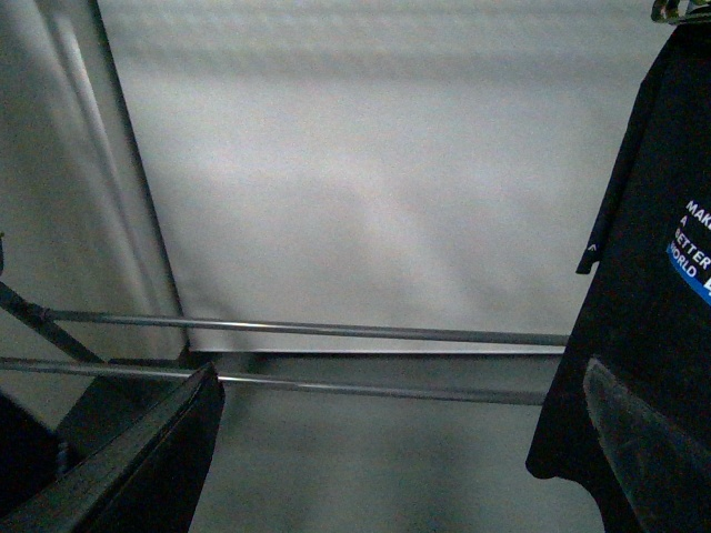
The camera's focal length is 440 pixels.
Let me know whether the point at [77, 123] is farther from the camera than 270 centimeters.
No
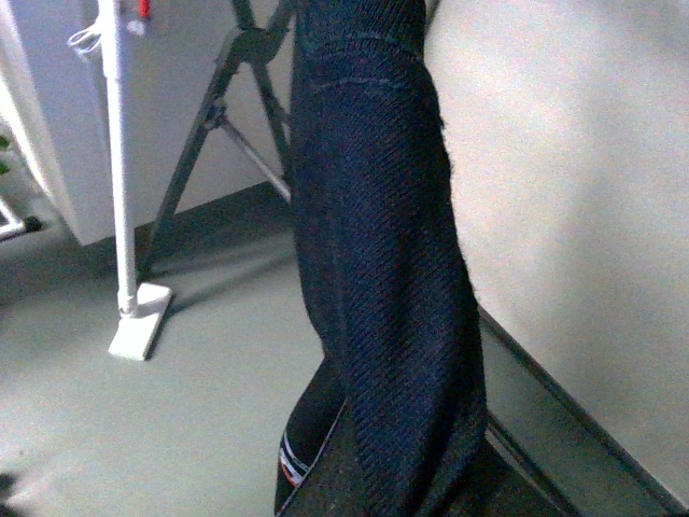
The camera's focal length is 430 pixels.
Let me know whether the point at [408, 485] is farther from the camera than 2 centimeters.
Yes
